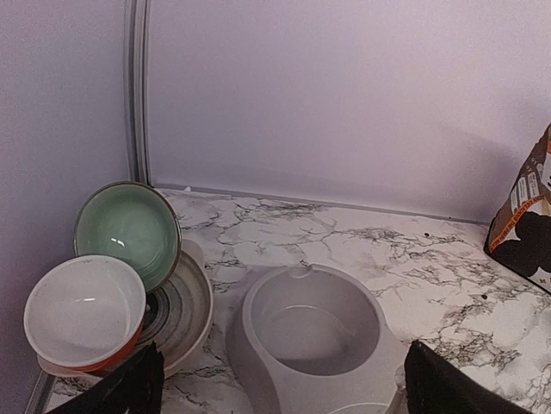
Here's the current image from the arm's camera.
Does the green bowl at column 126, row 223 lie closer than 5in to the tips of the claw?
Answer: Nope
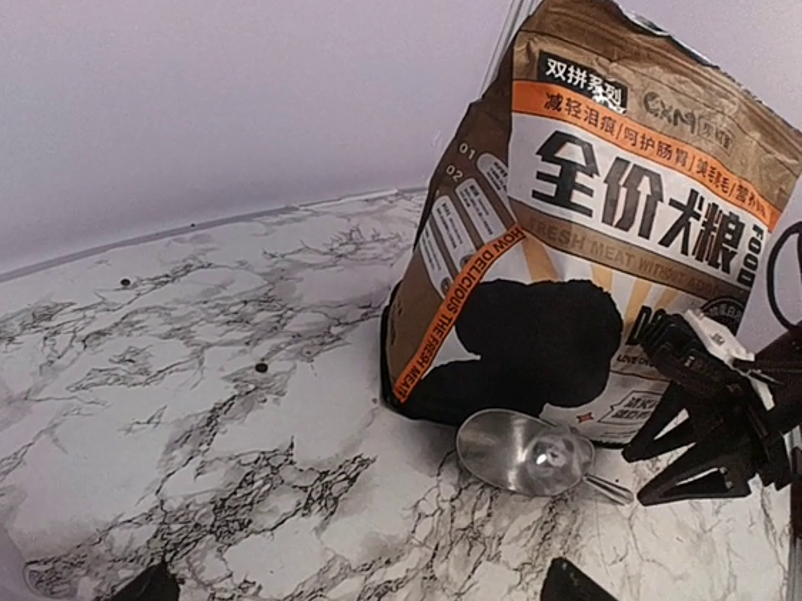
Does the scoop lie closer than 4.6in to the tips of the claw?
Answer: Nope
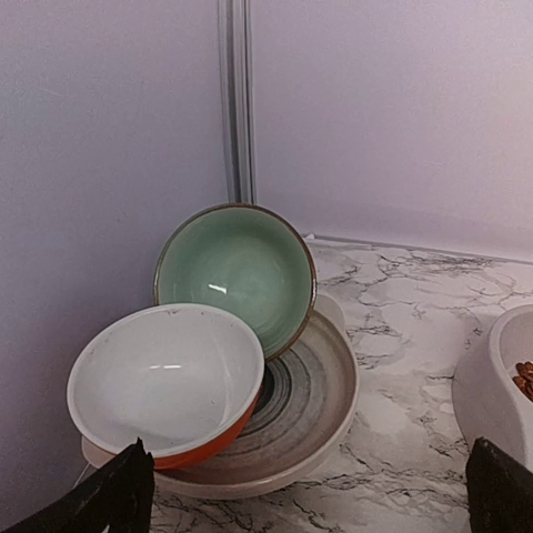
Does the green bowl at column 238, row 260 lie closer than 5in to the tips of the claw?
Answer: Nope
